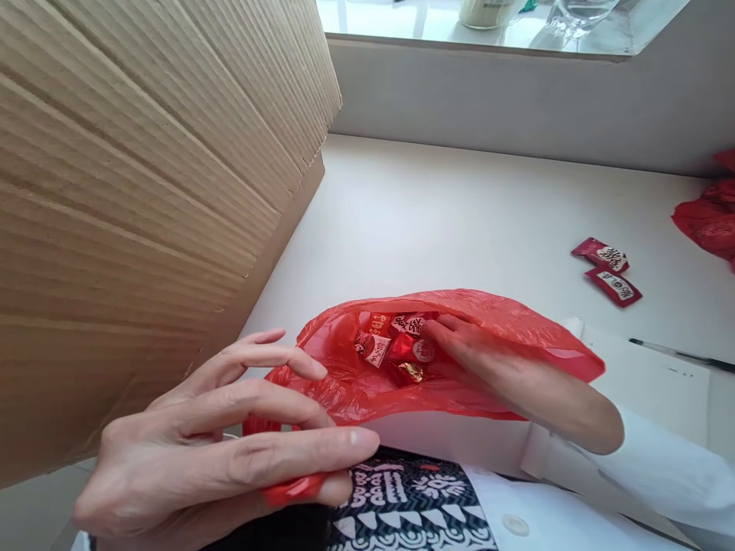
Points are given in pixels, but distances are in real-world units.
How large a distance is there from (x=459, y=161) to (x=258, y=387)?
1.691 ft

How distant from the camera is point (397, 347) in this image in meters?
0.275

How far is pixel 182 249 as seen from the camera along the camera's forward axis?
0.433 ft

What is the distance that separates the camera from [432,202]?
1.407 feet

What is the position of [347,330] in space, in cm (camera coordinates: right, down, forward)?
(-2.0, 7.4, 24.3)

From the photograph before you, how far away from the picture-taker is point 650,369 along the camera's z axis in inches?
11.69

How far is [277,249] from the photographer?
326mm

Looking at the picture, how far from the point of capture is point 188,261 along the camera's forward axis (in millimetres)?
136

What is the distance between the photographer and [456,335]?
212 mm

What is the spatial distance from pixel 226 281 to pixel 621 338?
45.0 centimetres

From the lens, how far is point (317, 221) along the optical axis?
0.420 meters

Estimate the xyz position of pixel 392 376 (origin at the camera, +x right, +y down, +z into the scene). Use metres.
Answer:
(0.027, 0.150, 0.272)

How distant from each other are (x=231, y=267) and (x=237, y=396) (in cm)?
11.0

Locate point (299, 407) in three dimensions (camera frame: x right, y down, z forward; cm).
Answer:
(-2.8, 7.1, 9.8)

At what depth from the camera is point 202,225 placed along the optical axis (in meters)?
0.140
